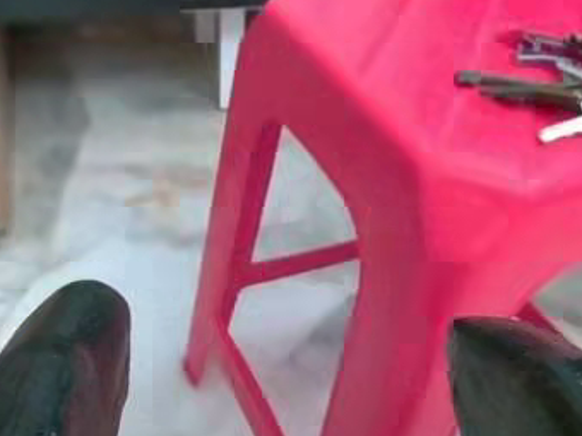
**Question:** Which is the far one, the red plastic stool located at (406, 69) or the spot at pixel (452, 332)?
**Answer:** the red plastic stool located at (406, 69)

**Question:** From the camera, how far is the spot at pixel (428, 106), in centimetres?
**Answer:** approx. 38.2 cm

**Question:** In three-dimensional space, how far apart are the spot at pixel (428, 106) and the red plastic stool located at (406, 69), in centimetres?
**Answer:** approx. 4.3 cm

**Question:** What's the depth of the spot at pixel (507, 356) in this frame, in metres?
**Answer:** approx. 0.085 m

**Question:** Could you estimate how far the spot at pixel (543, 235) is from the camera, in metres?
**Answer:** approx. 0.347 m

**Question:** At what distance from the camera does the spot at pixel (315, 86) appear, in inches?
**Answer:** approx. 16.8 in

